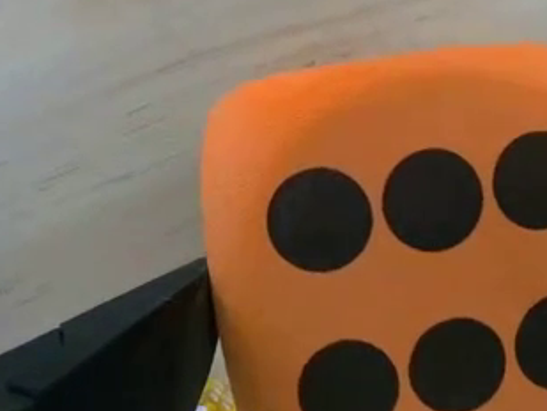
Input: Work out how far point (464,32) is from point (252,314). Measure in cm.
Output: 11.4 cm
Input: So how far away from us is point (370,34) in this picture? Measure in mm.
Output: 168 mm
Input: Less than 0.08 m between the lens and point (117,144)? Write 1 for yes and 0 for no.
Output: 0
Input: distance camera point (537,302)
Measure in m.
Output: 0.094 m
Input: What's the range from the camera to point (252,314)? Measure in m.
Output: 0.097 m
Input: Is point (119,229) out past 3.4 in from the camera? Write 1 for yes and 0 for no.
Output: 1
